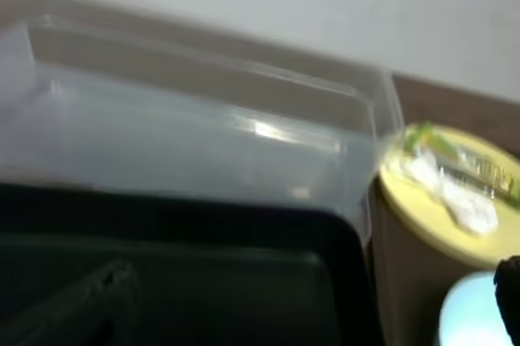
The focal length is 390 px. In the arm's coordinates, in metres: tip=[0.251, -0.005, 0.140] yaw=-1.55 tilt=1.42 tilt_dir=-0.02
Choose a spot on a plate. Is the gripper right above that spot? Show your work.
Plate: at (508, 234)
Going straight down, the gripper lands: below the image
Gap right in the image ~ 0.221 m
Gap up in the image ~ 0.182 m
Image right, in the arm's axes = (cos(yaw), sin(yaw)) = (cos(-1.55), sin(-1.55)) = (0.021, -1.000)
Image up, in the arm's axes = (-sin(yaw), cos(yaw)) = (1.000, 0.021)
Move = gap right * image right + gap up * image up = 0.221 * (0.021, -1.000) + 0.182 * (1.000, 0.021) = (0.187, -0.217) m
Target = tip + move = (0.251, -0.005) + (0.187, -0.217) = (0.438, -0.222) m
Length of the move = sqrt(0.187**2 + (-0.217)**2) = 0.286 m
Lined up (within 0.02 m)? 0.286 >= 0.02, so no
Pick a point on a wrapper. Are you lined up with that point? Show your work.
Wrapper: at (469, 169)
Going straight down, the gripper lands: below the image
Gap right in the image ~ 0.204 m
Gap up in the image ~ 0.261 m
Image right, in the arm's axes = (cos(yaw), sin(yaw)) = (cos(-1.55), sin(-1.55)) = (0.021, -1.000)
Image up, in the arm's axes = (-sin(yaw), cos(yaw)) = (1.000, 0.021)
Move = gap right * image right + gap up * image up = 0.204 * (0.021, -1.000) + 0.261 * (1.000, 0.021) = (0.265, -0.199) m
Target = tip + move = (0.251, -0.005) + (0.265, -0.199) = (0.516, -0.204) m
Length of the move = sqrt(0.265**2 + (-0.199)**2) = 0.331 m
Lined up (within 0.02 m)? 0.331 >= 0.02, so no
